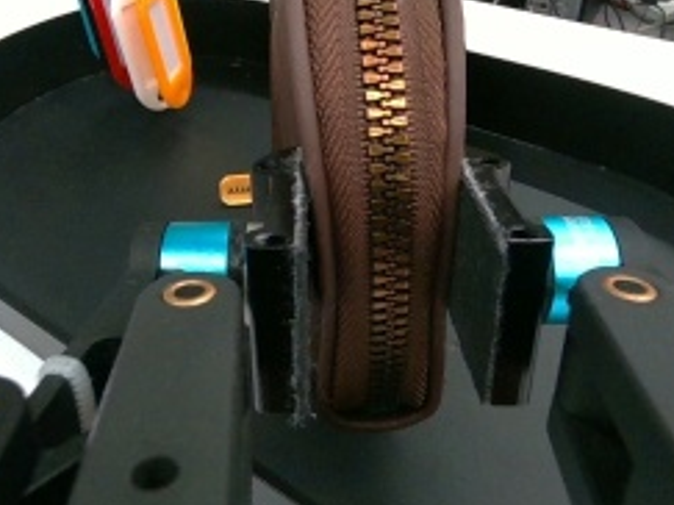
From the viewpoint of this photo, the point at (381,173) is 8.1 cm away.
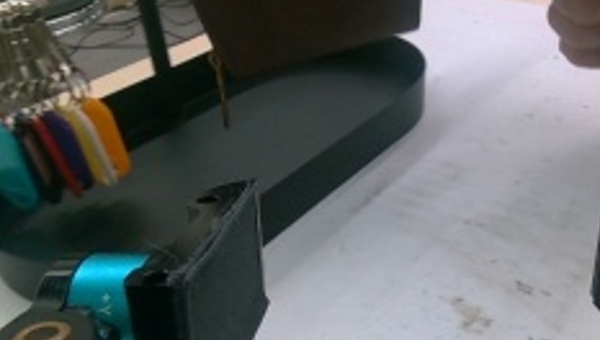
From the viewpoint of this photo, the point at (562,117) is 36.2 cm away.
